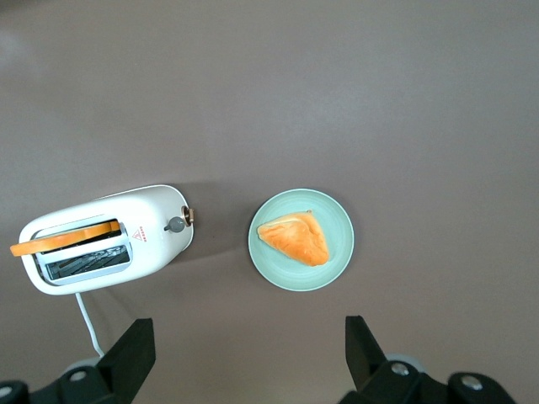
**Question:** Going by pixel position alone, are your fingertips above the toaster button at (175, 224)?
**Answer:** no

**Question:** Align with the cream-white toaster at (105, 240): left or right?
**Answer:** left

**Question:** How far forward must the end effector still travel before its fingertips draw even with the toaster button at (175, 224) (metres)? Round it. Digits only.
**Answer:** 0.33

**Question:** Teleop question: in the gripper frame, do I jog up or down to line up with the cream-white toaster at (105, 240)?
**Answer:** down

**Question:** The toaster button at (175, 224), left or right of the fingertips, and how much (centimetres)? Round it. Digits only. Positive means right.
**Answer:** -14

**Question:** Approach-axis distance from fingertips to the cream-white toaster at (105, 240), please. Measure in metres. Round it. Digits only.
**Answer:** 0.32

